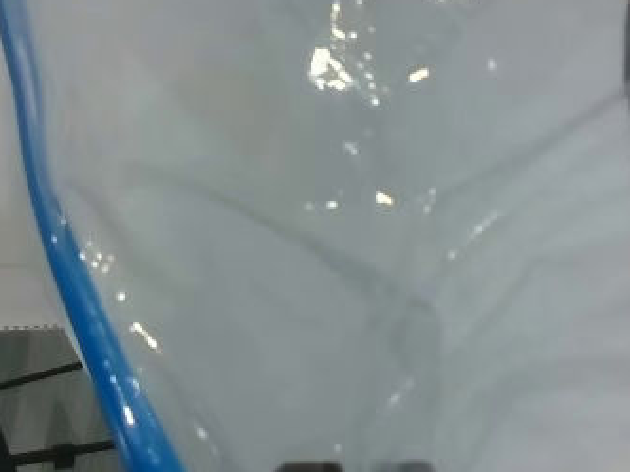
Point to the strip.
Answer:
[71, 285]

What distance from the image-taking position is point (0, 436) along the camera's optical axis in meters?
0.624

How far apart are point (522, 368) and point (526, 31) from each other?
9.7 cm

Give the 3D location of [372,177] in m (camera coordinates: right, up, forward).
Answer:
(0.019, 0.020, 0.379)

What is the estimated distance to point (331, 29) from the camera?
0.400 meters

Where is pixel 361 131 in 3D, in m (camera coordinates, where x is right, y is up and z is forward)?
(0.016, 0.035, 0.385)

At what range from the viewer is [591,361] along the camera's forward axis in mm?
306

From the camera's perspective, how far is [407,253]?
362mm

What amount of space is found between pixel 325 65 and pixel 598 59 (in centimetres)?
11.9

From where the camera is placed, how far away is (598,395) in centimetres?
30.3

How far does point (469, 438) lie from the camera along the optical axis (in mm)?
330

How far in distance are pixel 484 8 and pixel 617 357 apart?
0.113 meters

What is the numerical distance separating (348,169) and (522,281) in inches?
3.43

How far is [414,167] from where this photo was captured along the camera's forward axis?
1.191ft

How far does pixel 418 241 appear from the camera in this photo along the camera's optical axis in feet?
1.177
